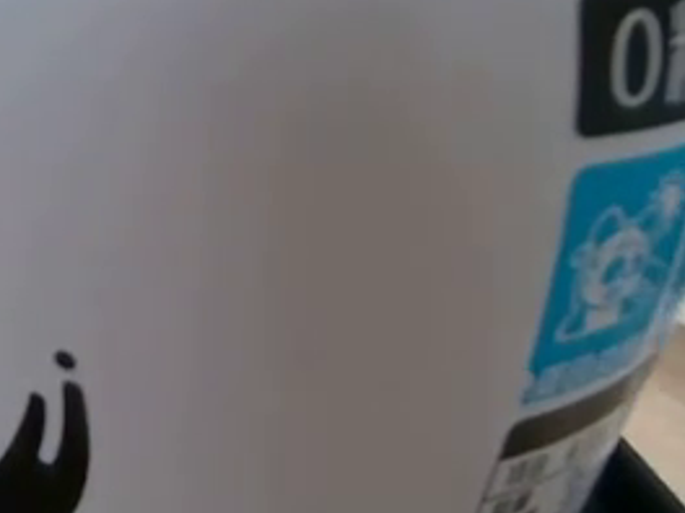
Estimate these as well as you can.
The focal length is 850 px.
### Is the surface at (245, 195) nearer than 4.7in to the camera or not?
Yes.

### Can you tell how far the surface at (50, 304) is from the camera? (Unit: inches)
~2.1in.

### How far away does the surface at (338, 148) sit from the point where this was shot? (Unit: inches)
~1.9in.

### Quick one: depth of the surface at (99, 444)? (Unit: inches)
~2.3in.

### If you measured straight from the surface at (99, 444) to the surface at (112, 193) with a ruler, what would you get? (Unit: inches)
~0.8in.

